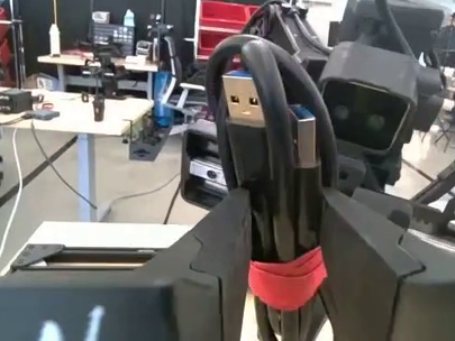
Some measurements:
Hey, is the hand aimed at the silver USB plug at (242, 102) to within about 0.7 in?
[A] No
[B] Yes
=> [A] No
